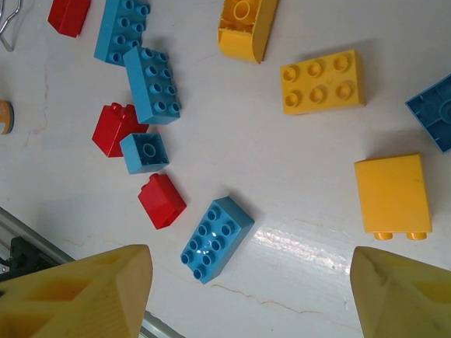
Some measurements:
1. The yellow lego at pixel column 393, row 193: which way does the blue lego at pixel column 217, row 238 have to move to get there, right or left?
right
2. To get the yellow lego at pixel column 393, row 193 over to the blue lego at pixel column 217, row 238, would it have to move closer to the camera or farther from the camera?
farther
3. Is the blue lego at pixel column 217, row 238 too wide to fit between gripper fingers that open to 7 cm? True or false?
false
